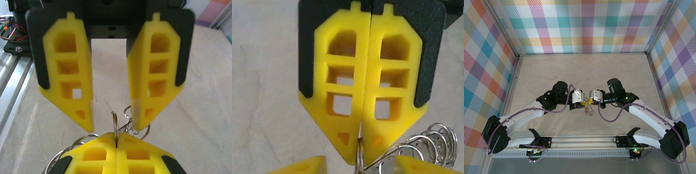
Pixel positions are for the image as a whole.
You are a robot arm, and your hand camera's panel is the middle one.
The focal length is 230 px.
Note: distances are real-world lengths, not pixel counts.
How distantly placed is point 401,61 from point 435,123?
9.53 inches

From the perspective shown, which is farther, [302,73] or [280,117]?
[280,117]

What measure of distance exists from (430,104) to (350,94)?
261 millimetres

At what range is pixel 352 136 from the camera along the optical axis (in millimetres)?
93

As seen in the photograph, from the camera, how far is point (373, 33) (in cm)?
8.3

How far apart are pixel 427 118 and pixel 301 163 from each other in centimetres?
25.8

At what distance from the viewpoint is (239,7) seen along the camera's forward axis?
599 millimetres

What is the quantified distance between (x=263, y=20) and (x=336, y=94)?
509mm

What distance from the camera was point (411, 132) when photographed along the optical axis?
11.95 inches

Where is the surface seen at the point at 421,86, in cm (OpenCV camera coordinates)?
(2.8, 0.0, 8.8)

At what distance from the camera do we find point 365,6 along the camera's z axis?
0.082 metres

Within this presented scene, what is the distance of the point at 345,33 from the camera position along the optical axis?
8.6 centimetres

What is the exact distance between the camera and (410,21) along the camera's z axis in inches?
3.21

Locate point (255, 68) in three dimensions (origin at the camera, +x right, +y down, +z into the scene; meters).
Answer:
(-0.175, -0.035, 0.443)

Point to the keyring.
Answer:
(359, 165)

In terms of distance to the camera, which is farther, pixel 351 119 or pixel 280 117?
pixel 280 117

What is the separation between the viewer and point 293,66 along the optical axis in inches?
16.75

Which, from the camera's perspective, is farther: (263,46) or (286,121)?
(263,46)
